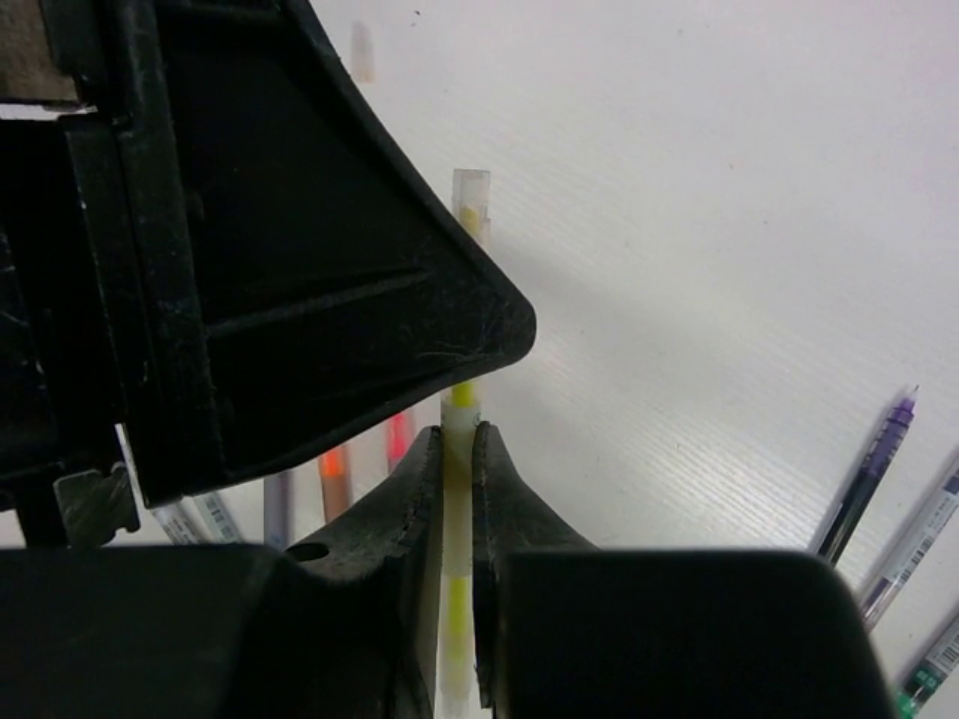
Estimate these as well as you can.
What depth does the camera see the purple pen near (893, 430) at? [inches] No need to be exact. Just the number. 10
